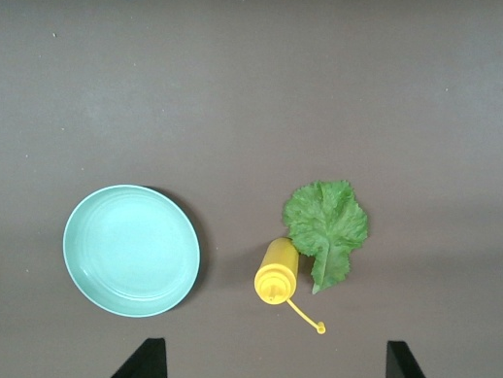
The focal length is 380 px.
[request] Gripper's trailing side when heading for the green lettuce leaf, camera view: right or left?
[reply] Left
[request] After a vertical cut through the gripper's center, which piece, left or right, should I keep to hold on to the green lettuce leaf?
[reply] Right
